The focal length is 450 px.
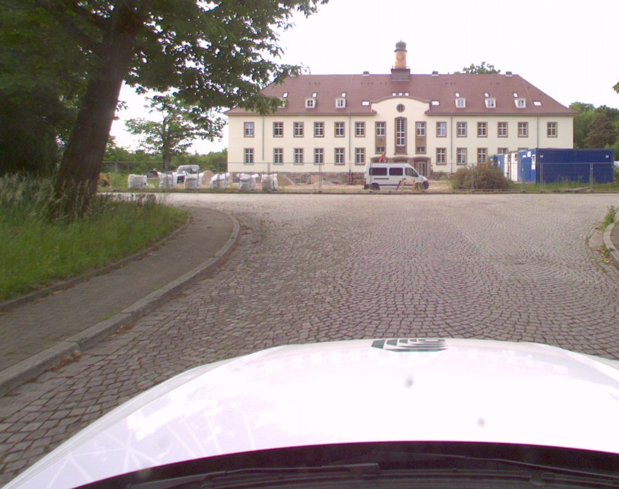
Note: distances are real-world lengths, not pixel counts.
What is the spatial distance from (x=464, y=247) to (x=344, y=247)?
2375 millimetres

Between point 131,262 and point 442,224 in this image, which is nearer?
point 131,262

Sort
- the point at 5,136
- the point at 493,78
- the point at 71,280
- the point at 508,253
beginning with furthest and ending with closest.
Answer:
the point at 493,78 → the point at 5,136 → the point at 508,253 → the point at 71,280

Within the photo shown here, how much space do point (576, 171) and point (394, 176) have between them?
14157 millimetres

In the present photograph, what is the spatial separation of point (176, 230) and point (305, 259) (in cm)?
447

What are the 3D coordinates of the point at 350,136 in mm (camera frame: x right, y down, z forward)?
(6084, -15133, 63614)

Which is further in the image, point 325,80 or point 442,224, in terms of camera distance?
point 325,80

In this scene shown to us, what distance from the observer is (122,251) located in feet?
27.8

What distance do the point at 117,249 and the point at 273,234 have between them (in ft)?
13.2

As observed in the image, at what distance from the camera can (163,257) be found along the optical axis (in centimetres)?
851

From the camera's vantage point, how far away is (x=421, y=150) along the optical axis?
2444 inches

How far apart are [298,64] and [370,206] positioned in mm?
7646

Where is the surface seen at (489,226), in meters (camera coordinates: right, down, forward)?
(4.77, -0.40, 11.33)

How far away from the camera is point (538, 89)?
60939mm

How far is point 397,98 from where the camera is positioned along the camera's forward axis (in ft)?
202

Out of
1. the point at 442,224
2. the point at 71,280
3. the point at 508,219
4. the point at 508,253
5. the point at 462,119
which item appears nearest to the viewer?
the point at 71,280

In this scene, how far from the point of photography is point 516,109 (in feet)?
191

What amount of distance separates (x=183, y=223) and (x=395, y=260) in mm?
6898

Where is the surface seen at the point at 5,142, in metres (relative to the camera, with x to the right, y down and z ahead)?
(-8.22, -2.95, 14.31)

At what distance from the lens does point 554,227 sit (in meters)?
11.0

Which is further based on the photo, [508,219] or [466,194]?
[466,194]

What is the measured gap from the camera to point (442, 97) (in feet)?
204

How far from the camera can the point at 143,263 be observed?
26.2ft
